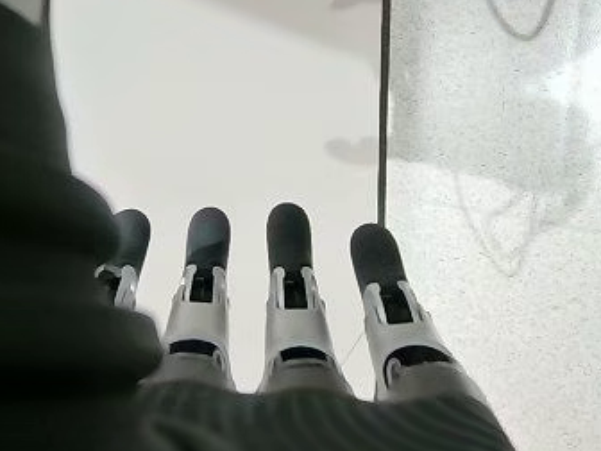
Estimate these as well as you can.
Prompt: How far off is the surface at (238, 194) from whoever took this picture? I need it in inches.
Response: That's 13.3 inches.

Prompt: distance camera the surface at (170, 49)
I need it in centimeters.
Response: About 25.8 centimeters.

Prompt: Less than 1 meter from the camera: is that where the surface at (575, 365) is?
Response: yes

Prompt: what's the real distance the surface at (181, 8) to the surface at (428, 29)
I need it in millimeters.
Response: Close to 412 millimeters.

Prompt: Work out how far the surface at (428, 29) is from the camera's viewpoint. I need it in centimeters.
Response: Roughly 60.5 centimeters.

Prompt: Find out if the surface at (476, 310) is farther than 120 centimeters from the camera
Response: no

